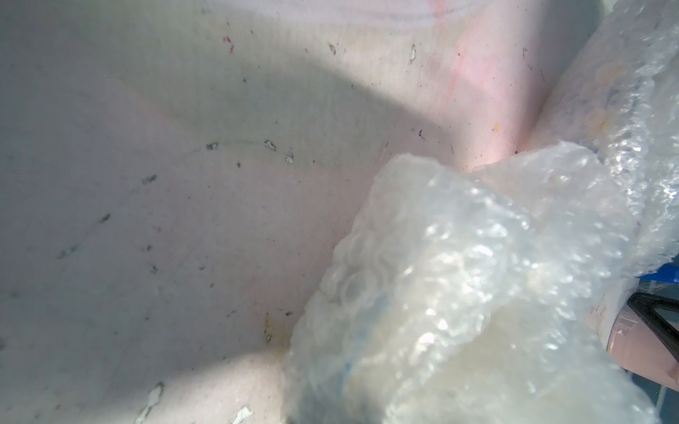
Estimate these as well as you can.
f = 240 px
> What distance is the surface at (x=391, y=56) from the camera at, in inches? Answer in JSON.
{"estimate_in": 4.5}
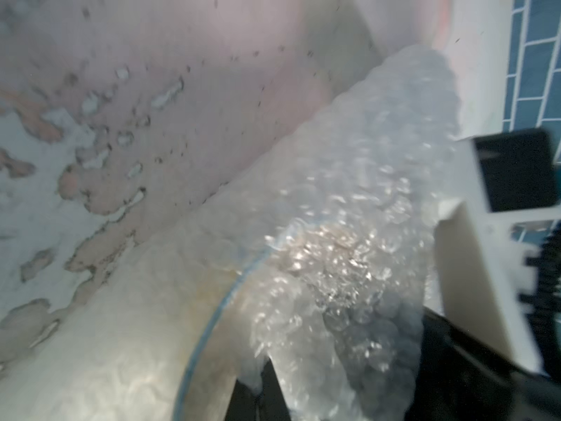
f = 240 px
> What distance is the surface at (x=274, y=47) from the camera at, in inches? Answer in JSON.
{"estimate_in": 5.0}
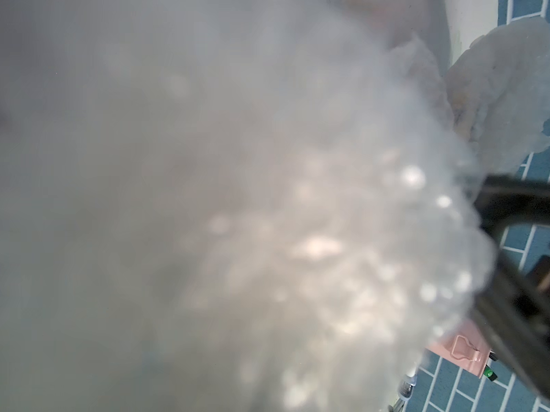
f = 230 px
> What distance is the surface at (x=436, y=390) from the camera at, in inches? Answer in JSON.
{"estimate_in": 21.6}
